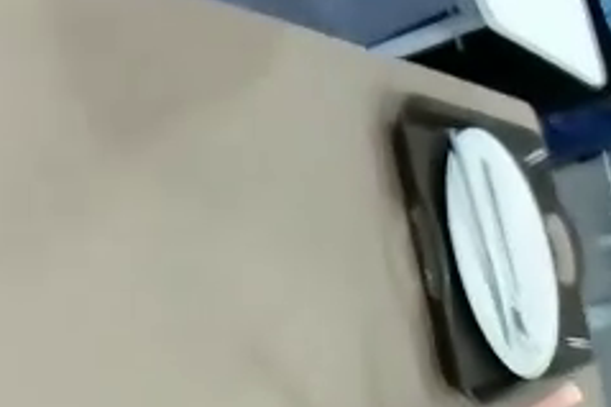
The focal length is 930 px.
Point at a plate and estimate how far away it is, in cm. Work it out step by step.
Pixel: (497, 223)
Opposite edges: (471, 128), (533, 376)
Size in the image = sqrt((533 - 471)**2 + (376 - 128)**2) = 256 px
Real size ~ 26.1 cm
Depth = focal length * real size / size in the image = 930 * 26.1 / 256 = 94.8 cm
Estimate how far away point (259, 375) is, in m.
0.59
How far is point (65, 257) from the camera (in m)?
0.48
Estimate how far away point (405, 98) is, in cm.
85.9
